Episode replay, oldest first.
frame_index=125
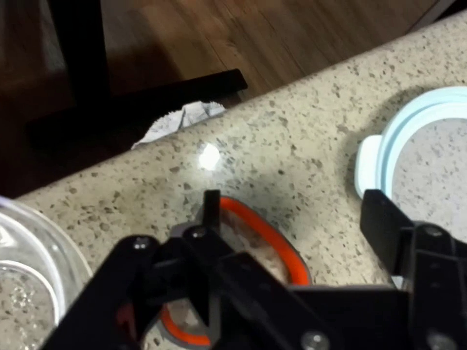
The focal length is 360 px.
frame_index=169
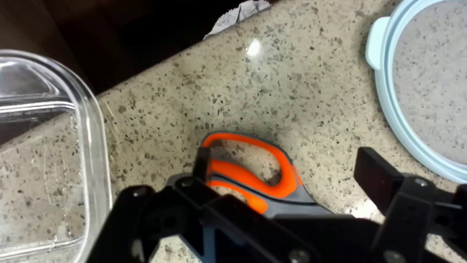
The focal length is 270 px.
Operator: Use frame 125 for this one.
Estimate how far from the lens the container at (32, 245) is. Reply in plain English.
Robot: Estimated at 6.3 inches.
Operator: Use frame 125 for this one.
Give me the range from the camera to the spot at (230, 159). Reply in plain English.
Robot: Roughly 8.0 inches from the viewpoint.
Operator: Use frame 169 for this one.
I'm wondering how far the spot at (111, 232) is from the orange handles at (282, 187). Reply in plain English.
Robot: Straight line: 5.6 inches.
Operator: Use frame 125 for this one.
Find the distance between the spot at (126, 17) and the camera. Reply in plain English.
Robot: About 48.7 inches.
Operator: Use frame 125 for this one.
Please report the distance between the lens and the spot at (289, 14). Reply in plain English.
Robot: That's 57.2 inches.
